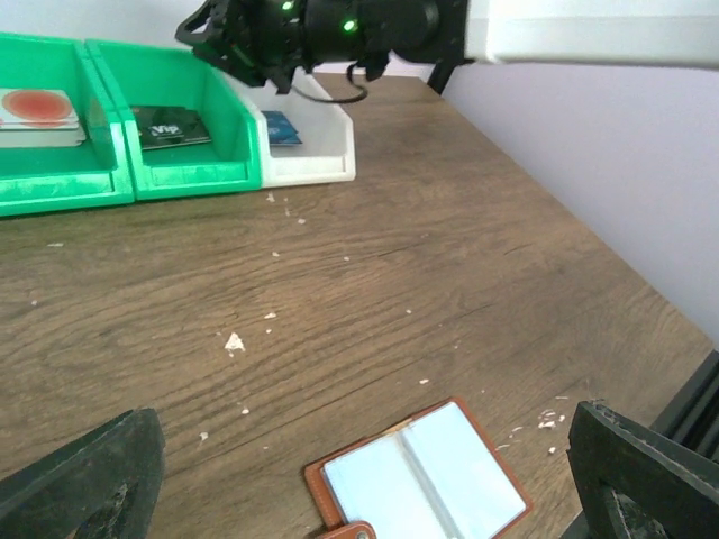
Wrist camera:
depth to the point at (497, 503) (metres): 0.33
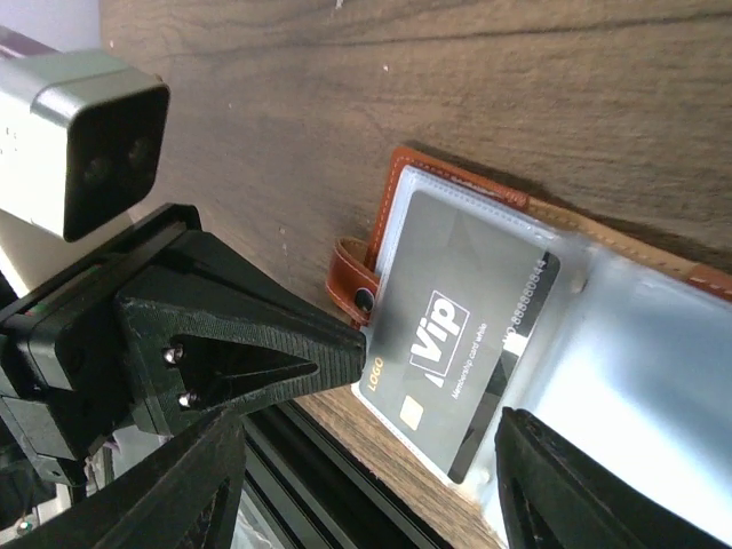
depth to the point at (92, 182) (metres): 0.12
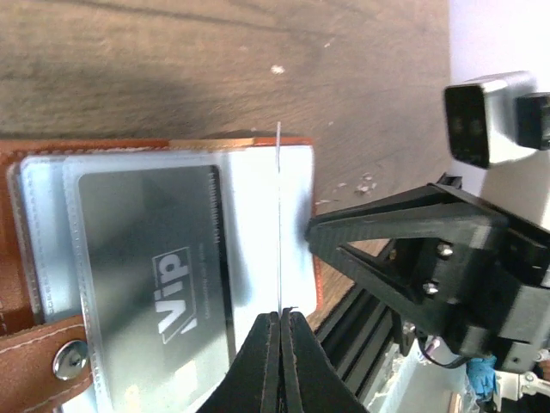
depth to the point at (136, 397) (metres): 0.10
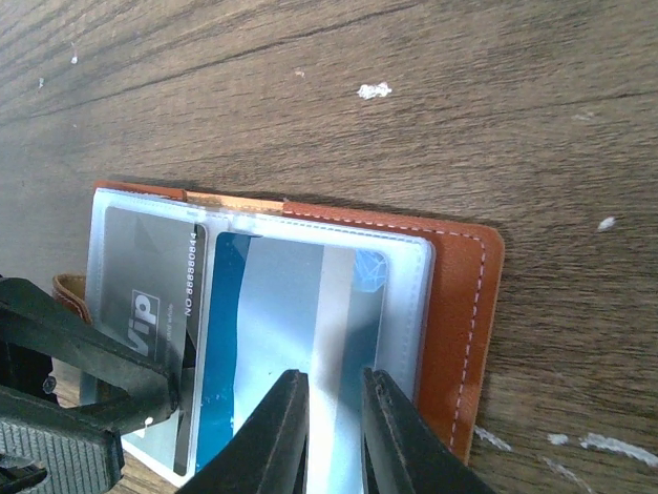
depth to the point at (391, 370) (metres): 0.09
